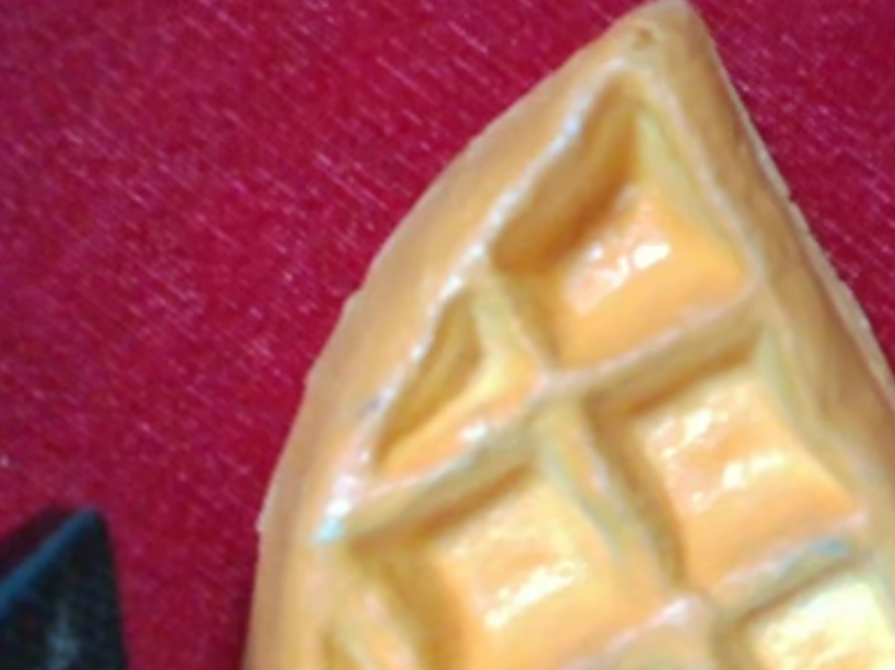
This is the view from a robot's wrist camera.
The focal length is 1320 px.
### Need the left-right offset of the slice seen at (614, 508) wrt the fingertips.
2 millimetres left

### How much should the hand move up or down, in its own frame, to line up with the slice?
8 millimetres up

### Looking at this photo, what's the depth of the slice?
118 millimetres

